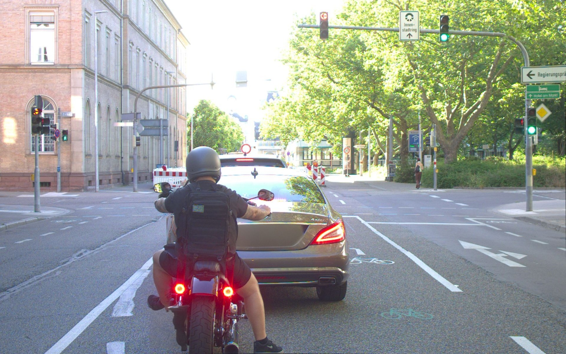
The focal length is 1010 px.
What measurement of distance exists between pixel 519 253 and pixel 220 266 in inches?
435

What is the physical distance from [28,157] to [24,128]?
138cm

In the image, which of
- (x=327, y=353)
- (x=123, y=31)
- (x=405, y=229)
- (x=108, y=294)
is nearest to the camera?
(x=327, y=353)

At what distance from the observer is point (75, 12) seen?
48282 millimetres

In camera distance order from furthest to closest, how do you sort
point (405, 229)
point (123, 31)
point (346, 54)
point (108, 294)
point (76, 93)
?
1. point (346, 54)
2. point (123, 31)
3. point (76, 93)
4. point (405, 229)
5. point (108, 294)

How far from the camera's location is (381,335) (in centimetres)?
886

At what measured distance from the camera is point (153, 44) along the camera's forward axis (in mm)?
68825

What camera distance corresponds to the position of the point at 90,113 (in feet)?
158

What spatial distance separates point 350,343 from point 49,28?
4255cm

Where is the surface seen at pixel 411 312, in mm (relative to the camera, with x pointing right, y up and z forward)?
(1313, -1393, 10180)

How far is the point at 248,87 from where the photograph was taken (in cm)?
5195

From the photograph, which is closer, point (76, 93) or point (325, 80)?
point (76, 93)

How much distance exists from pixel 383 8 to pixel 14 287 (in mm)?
42369

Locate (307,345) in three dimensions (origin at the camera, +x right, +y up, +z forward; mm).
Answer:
(219, -1401, 8263)

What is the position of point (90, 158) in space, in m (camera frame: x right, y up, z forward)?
(-9.15, 0.73, 48.35)

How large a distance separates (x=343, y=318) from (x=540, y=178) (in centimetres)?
4240

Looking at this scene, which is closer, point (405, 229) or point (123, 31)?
point (405, 229)

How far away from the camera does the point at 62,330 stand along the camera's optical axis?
9212 mm

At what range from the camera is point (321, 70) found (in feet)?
247

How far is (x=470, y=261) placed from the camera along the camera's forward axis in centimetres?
1547

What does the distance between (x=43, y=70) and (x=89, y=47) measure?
247 cm

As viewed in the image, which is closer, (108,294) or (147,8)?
(108,294)

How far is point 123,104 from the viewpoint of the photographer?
190 ft
